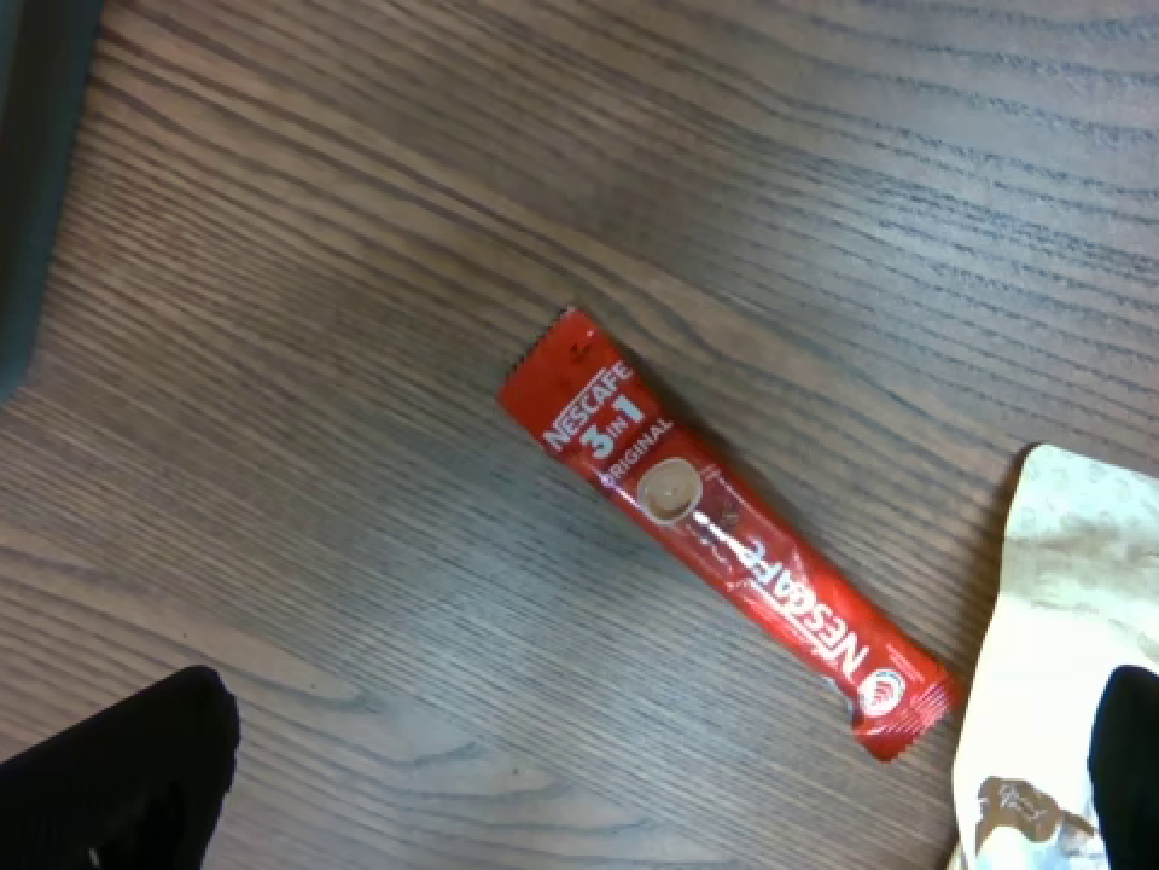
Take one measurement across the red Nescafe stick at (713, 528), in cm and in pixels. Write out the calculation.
Actual size ≈ 15.5 cm
Edge pixels: (532, 350), (921, 733)
Apparent size = √((921 − 532)² + (733 − 350)²) = 546 px
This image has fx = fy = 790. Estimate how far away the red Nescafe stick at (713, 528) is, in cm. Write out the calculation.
Distance from the camera = focal length × actual size ÷ apparent size = 790 × 15.5 ÷ 546 = 22.4 cm
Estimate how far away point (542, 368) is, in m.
0.210
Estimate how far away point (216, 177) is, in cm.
21.0
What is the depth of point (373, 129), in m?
0.203
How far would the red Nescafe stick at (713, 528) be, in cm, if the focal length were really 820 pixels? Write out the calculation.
Distance from the camera = focal length × actual size ÷ apparent size = 820 × 15.5 ÷ 546 = 23.3 cm
